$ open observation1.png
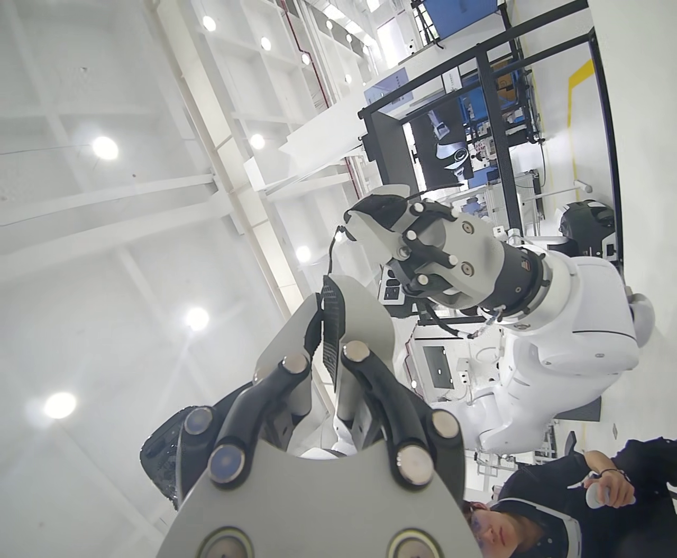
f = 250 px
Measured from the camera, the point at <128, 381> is 2.34 meters away.
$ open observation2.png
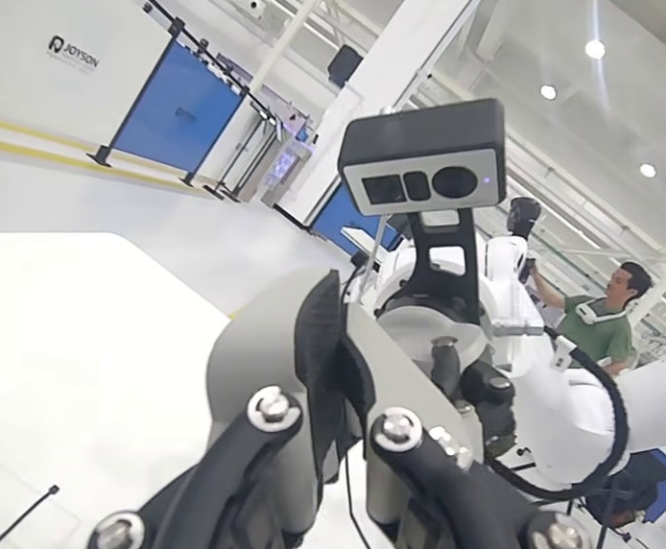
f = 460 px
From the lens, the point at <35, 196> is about 2.29 meters away.
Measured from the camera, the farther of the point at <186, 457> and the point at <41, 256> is the point at <41, 256>.
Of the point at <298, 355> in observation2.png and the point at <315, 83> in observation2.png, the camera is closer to the point at <298, 355> in observation2.png.
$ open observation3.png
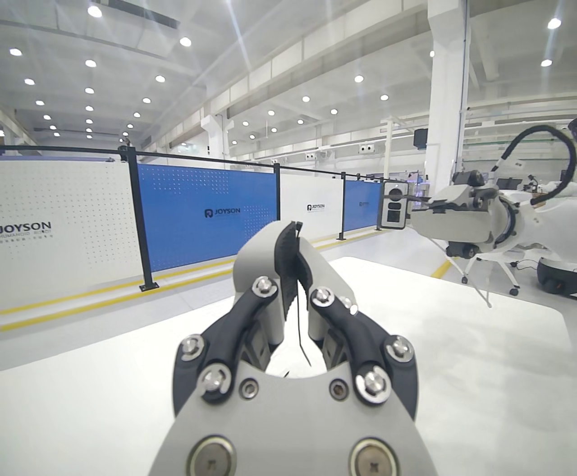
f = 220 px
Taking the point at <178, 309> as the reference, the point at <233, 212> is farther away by 0.74 meters.
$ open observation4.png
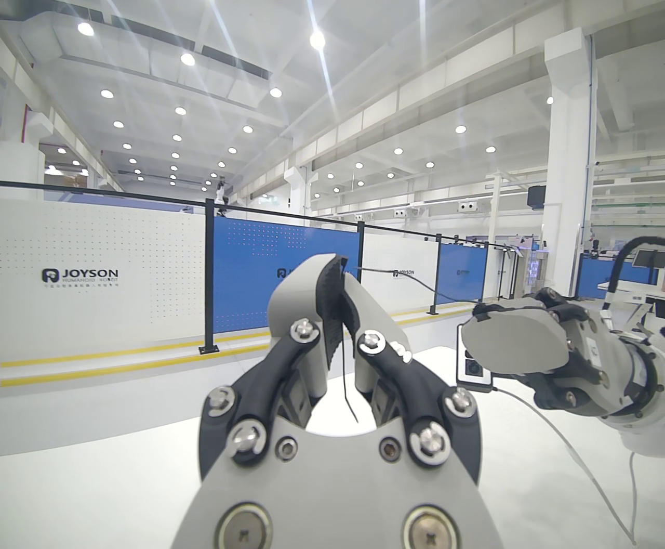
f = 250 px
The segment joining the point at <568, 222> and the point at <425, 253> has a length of 2.59 meters.
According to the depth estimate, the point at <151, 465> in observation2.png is 0.40 meters from the camera.
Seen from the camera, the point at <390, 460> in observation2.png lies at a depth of 0.08 meters.
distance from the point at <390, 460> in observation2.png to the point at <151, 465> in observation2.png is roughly 0.39 meters
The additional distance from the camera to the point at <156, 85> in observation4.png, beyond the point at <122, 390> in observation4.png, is 2.96 meters.
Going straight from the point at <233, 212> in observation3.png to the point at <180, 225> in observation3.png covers 0.55 meters.
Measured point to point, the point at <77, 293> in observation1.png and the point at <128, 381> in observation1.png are 0.93 meters apart.
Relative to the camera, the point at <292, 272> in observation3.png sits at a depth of 0.12 meters.
